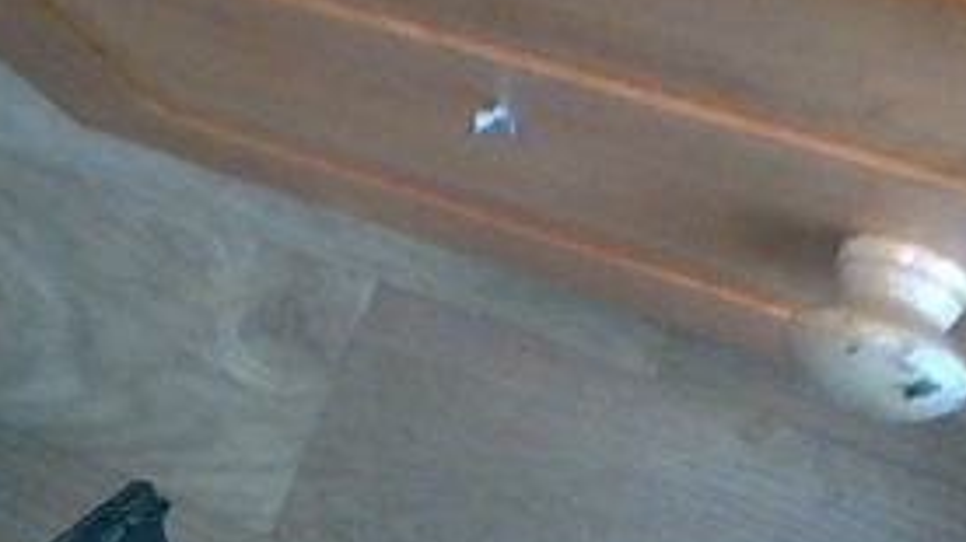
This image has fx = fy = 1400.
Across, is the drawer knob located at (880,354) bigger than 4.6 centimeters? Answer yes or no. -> No.
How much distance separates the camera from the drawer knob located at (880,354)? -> 17.2 centimeters.
